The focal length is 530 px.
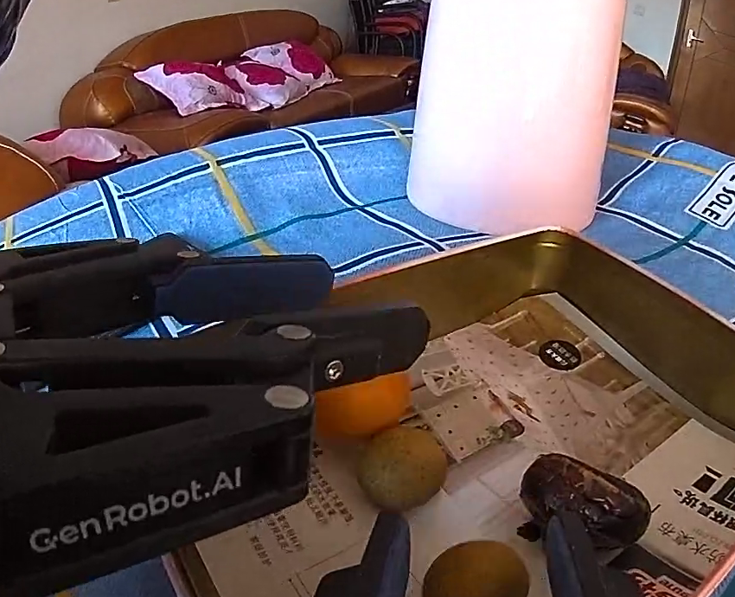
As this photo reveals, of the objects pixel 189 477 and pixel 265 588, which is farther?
pixel 265 588

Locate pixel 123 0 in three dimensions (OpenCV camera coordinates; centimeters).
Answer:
(-137.0, -162.1, 230.7)

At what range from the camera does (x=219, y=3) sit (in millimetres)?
2897

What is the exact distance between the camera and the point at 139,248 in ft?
0.49

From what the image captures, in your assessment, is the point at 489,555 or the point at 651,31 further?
the point at 651,31

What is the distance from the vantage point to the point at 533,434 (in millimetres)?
184

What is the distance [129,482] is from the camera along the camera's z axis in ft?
0.19

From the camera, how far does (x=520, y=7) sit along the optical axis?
26.3cm

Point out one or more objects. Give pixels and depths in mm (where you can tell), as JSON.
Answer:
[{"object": "gold tin tray", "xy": [685, 322], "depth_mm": 185}, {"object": "dark fruit", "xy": [589, 500]}]

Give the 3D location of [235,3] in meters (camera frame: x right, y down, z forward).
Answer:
(-0.933, -1.924, 3.016)

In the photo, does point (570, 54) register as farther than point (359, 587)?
Yes

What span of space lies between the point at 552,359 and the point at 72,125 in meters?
2.49

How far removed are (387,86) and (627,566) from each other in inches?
125.87

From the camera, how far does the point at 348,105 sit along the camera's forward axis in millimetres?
2678

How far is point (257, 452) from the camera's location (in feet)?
0.23

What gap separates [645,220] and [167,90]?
2.22m

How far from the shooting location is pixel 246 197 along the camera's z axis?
1.158ft

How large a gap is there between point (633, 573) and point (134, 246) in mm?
181
